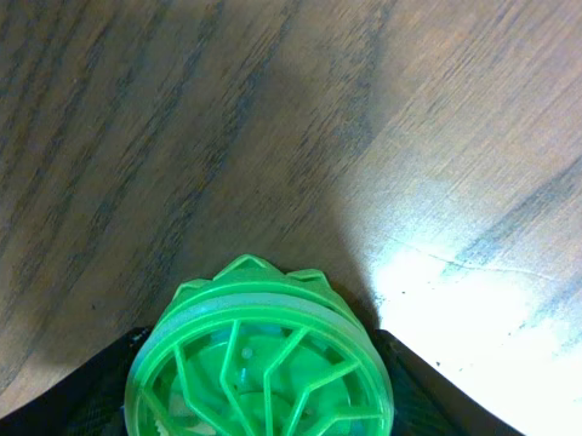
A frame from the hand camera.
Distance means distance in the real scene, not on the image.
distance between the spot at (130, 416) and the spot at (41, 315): 1.6 inches
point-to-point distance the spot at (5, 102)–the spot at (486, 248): 4.5 inches
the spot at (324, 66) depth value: 3.3 inches
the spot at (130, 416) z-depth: 2.9 inches
